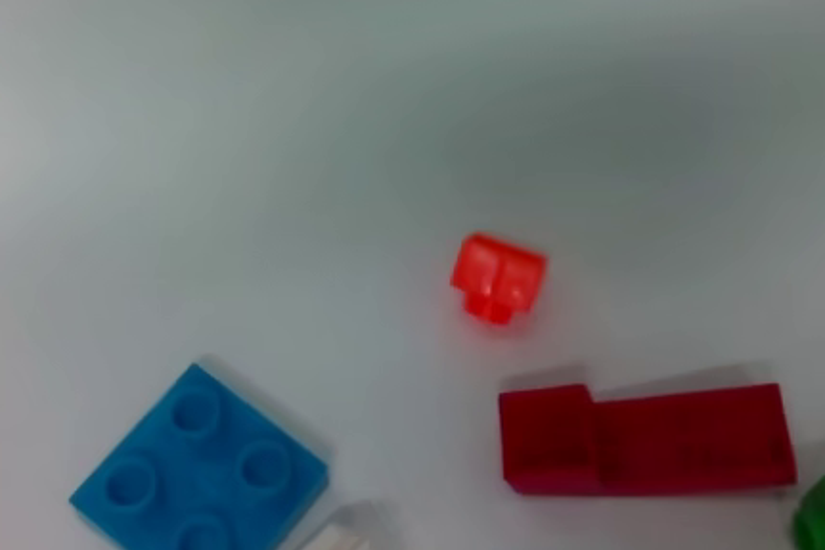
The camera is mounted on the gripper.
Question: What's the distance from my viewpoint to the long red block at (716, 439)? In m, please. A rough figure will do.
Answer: 0.20

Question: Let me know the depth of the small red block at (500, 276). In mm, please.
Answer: 215

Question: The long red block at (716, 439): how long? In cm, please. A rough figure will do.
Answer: 5

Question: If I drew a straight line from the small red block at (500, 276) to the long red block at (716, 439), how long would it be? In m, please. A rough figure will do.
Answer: 0.05

